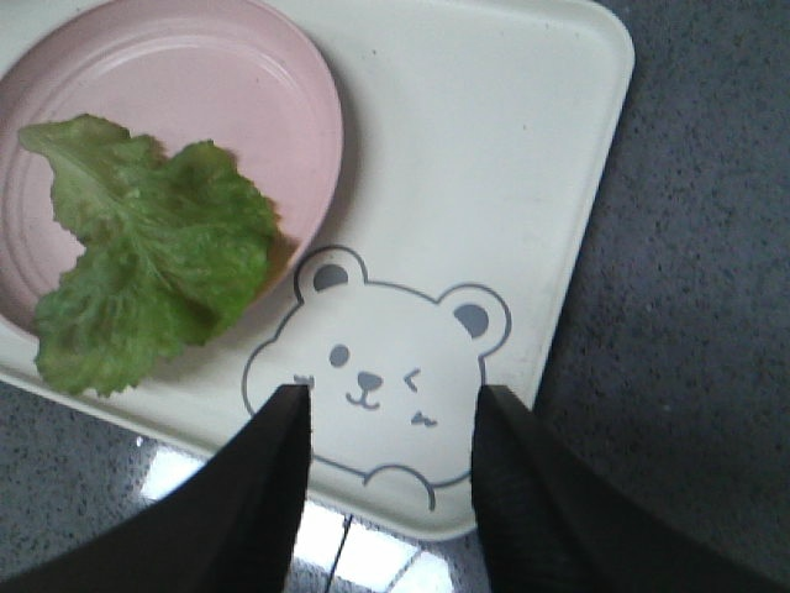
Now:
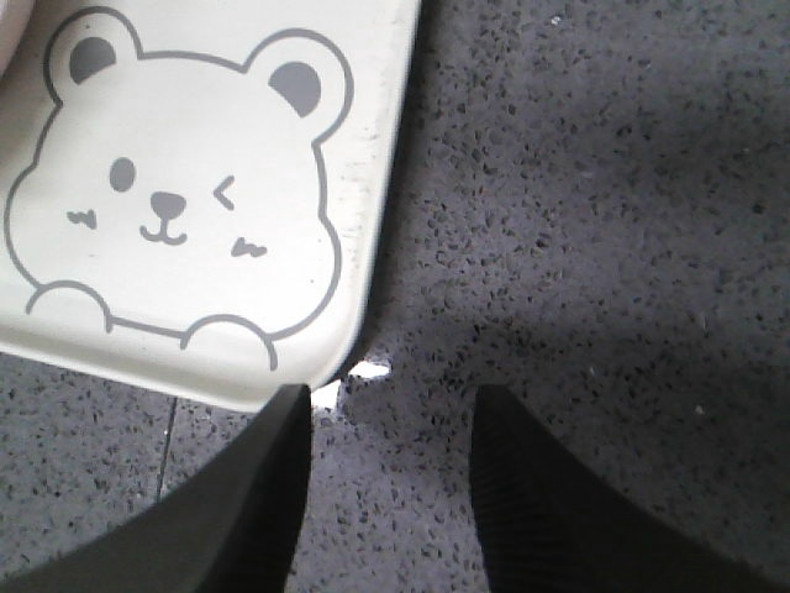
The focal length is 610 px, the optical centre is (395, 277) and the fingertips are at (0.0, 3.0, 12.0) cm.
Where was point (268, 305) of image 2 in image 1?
[433, 463]
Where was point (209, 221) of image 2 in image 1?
[397, 397]
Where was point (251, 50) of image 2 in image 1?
[443, 291]
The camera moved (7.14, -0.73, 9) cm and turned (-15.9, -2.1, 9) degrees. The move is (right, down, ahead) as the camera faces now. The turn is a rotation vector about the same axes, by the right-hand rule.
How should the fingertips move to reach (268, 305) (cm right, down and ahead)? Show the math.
Same point in image 1: (433, 463)
Lens distortion: small
Corrected for the turn = (433, 463) rotated by (15.9, 2.1, -9) degrees = (468, 280)
Disparity in x = 468 - 268 = 200 px
Pixels from centre = 468 - 395 = 73 px
Depth = (focal length * move right - pixels from centre * move ahead) / disparity = (610 * 7.14 - 73 * 9) / 200 = (4355.4 - 657) / 200 = 3698.4 / 200 = 18.5 cm
Right of the camera = (x - centre x) * depth / focal length = (268 - 395) * 18.5 / 610 = -3.9 cm
Down from the camera = (y - centre y) * depth / focal length = (305 - 277) * 18.5 / 610 = 0.8 cm
Offset = (right, down, depth) - fingertips = (-3.9, 0.8, 18.5) - (0.0, 3.0, 12.0) = (-3.9, -2.2, 6.5) cm
Between the fingers? no
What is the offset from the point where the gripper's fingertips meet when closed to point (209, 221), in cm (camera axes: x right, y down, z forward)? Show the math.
Same point in image 1: (397, 397)
Lens distortion: small
Corrected for the turn = (397, 397) rotated by (15.9, 2.1, -9) degrees = (424, 223)
Disparity in x = 424 - 209 = 215 px
Pixels from centre = 424 - 395 = 29 px
Depth = (focal length * move right - pixels from centre * move ahead) / disparity = (610 * 7.14 - 29 * 9) / 215 = (4355.4 - 261) / 215 = 4094.4 / 215 = 19.0 cm
Right of the camera = (x - centre x) * depth / focal length = (209 - 395) * 19.0 / 610 = -5.8 cm
Down from the camera = (y - centre y) * depth / focal length = (221 - 277) * 19.0 / 610 = -1.7 cm
Offset = (right, down, depth) - fingertips = (-5.8, -1.7, 19.0) - (0.0, 3.0, 12.0) = (-5.8, -4.7, 7.0) cm
Between the fingers? no
